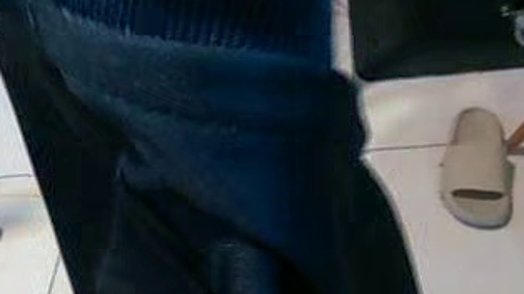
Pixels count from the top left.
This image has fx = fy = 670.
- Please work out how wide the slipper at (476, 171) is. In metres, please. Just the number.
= 0.105
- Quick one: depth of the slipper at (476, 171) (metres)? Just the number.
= 1.077
